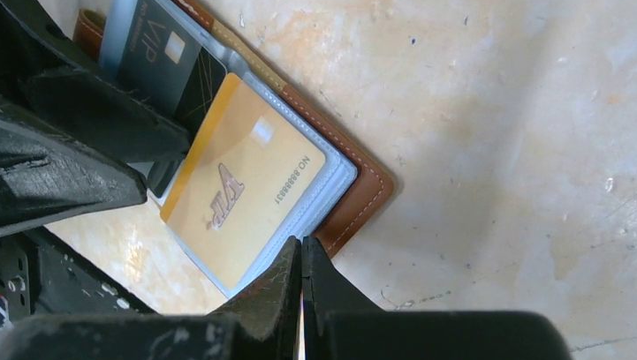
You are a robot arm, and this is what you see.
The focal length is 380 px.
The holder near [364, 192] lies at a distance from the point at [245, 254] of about 2.5 inches.
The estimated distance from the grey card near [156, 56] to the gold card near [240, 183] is 2.7 inches.
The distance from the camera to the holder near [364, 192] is 5.6 inches.
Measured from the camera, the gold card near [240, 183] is 6.4 inches away.
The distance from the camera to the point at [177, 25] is 6.2 inches.
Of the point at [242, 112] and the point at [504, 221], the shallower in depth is the point at [504, 221].
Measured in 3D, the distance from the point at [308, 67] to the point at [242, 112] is 1.3 inches.
